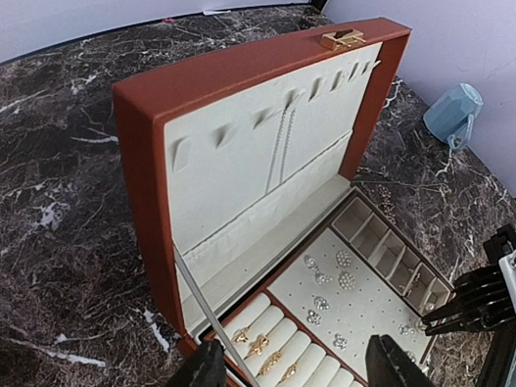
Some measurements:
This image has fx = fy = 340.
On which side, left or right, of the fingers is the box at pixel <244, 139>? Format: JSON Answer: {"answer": "left"}
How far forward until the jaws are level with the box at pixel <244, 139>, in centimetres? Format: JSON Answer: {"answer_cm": 10.1}
